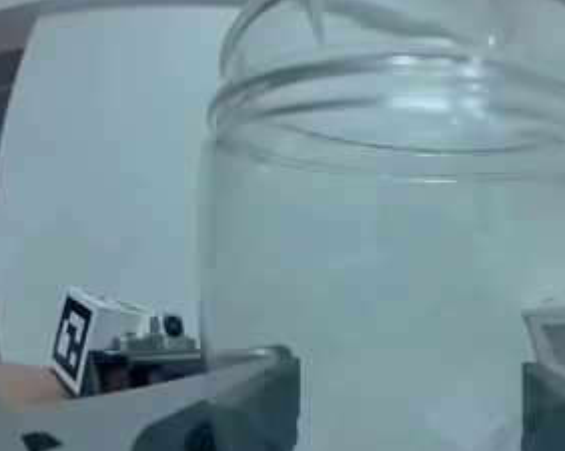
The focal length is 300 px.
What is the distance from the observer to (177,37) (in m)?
0.923

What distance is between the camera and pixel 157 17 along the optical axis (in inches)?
36.19

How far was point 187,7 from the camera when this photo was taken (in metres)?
0.943

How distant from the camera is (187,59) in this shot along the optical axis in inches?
36.21

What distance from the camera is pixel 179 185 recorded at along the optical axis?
0.861m

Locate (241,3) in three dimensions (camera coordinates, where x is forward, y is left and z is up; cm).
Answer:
(99.4, 20.6, 78.3)

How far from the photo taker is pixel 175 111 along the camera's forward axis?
890 mm

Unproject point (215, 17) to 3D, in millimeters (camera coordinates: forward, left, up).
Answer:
(961, 277, 689)

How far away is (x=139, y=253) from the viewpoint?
2.678ft

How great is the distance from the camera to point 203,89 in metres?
0.916
